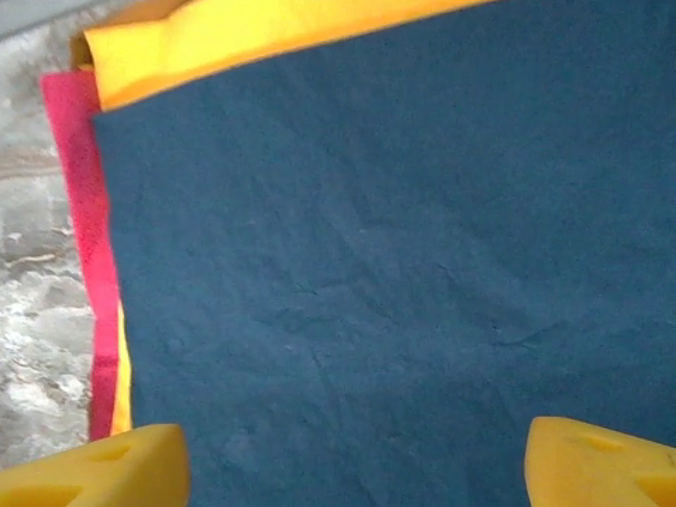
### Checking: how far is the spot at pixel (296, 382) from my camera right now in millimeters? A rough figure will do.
180 mm

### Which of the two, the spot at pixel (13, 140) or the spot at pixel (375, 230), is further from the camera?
the spot at pixel (13, 140)

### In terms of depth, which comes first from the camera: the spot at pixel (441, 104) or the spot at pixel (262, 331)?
the spot at pixel (441, 104)

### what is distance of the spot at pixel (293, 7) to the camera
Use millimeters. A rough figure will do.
173 mm

